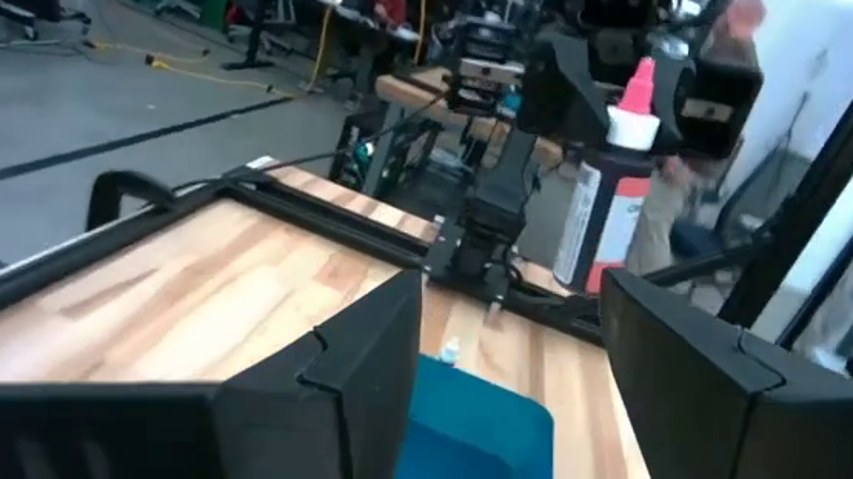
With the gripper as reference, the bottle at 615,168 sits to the right.
